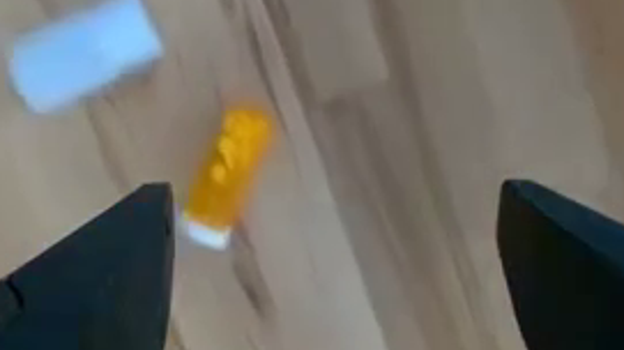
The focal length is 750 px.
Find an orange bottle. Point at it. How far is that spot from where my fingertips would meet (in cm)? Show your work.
Where the fingertips would meet: at (348, 212), depth ≈ 10.9 cm
Orange bottle: at (245, 139), depth ≈ 34.3 cm
Ahead = object depth − fingertip depth = 34.3 − 10.9 = 23.4 cm
Right of the fingertips ≈ -2.5 cm
Down from the fingertips ≈ 0.6 cm
Straight-line distance = √(ahead² + right² + down²) = √(23.4² + (-2.5)² + 0.6²) = 23.5 cm
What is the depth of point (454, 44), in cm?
35.6
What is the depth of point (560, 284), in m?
0.088
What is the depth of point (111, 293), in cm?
7.4
